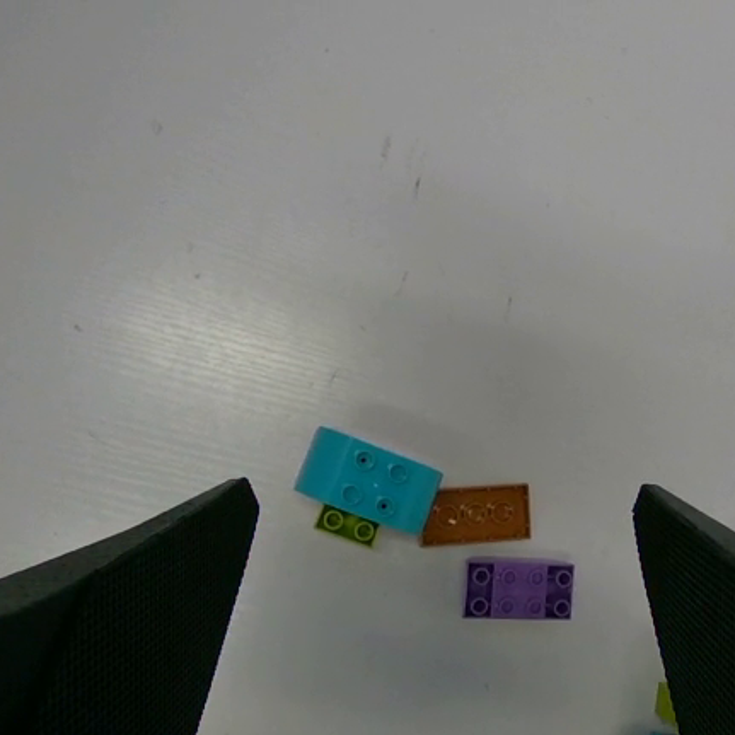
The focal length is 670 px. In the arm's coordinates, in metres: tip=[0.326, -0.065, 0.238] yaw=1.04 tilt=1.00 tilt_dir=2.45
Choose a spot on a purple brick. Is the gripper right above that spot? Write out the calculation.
Purple brick: at (517, 587)
Going straight down, the gripper lands at: (373, 486)
Gap right in the picture ≈ 0.087 m
Gap up in the picture ≈ -0.056 m
Picture right, in the arm's axes = (cos(yaw), sin(yaw)) = (cos(1.04), sin(1.04)) = (0.506, 0.862)
Picture up, in the arm's axes = (-sin(yaw), cos(yaw)) = (-0.862, 0.506)
Move = gap right · picture right + gap up · picture up = 0.087 · (0.506, 0.862) + (-0.056) · (-0.862, 0.506) = (0.092, 0.047) m
Goal = tip + move = (0.326, -0.065) + (0.092, 0.047) = (0.418, -0.018) m
Length of the move = √(0.092² + 0.047²) = 0.103 m
Lined up (within 0.02 m)? 0.103 ≥ 0.02, so no
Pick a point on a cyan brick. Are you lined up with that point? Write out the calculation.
Cyan brick: at (369, 476)
Going straight down, the gripper lands at: (373, 486)
Gap right in the picture ≈ -0.003 m
Gap up in the picture ≈ 0.004 m
Picture right, in the arm's axes = (cos(yaw), sin(yaw)) = (cos(1.04), sin(1.04)) = (0.506, 0.862)
Picture up, in the arm's axes = (-sin(yaw), cos(yaw)) = (-0.862, 0.506)
Move = gap right · picture right + gap up · picture up = -0.003 · (0.506, 0.862) + 0.004 · (-0.862, 0.506) = (-0.005, -0.001) m
Goal = tip + move = (0.326, -0.065) + (-0.005, -0.001) = (0.321, -0.066) m
Length of the move = √((-0.005)² + (-0.001)²) = 0.005 m
Lined up (within 0.02 m)? 0.005 < 0.02, so yes
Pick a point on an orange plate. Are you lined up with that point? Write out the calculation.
Orange plate: at (478, 515)
Going straight down, the gripper lands at: (373, 486)
Gap right in the picture ≈ 0.067 m
Gap up in the picture ≈ -0.017 m
Picture right, in the arm's axes = (cos(yaw), sin(yaw)) = (cos(1.04), sin(1.04)) = (0.506, 0.862)
Picture up, in the arm's axes = (-sin(yaw), cos(yaw)) = (-0.862, 0.506)
Move = gap right · picture right + gap up · picture up = 0.067 · (0.506, 0.862) + (-0.017) · (-0.862, 0.506) = (0.049, 0.049) m
Goal = tip + move = (0.326, -0.065) + (0.049, 0.049) = (0.375, -0.016) m
Length of the move = √(0.049² + 0.049²) = 0.069 m
Lined up (within 0.02 m)? 0.069 ≥ 0.02, so no
